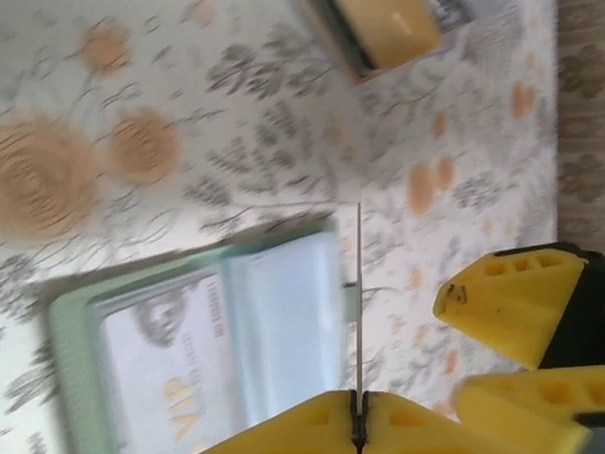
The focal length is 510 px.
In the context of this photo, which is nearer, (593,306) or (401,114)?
(593,306)

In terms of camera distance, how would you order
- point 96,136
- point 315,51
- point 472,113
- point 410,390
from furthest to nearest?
1. point 472,113
2. point 410,390
3. point 315,51
4. point 96,136

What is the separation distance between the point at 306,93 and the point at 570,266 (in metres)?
0.16

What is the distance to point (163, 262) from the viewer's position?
0.709 feet

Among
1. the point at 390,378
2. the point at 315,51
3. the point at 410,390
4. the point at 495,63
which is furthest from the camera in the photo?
the point at 495,63

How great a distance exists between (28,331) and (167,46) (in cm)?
11.9

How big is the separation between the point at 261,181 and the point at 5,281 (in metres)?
0.12

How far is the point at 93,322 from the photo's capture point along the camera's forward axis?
0.19 metres

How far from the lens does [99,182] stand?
0.20m

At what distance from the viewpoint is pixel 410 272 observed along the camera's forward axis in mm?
369

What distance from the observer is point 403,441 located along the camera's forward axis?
0.07 meters

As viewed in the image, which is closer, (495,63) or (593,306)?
(593,306)

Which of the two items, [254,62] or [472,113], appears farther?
[472,113]

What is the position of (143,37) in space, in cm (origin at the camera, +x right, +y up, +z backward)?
(-6.1, 7.3, -20.3)

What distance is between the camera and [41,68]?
0.581 ft

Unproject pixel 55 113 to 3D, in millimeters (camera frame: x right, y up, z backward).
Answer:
(-84, 39, -182)

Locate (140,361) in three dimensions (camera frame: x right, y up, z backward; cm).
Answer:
(-6.2, -5.2, -20.1)

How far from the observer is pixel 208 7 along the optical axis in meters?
0.22

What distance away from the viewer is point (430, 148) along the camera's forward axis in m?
0.38

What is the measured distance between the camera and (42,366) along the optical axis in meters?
0.18

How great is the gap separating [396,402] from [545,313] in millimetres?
155

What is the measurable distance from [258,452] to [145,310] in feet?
0.47

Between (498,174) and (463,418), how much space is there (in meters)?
0.37
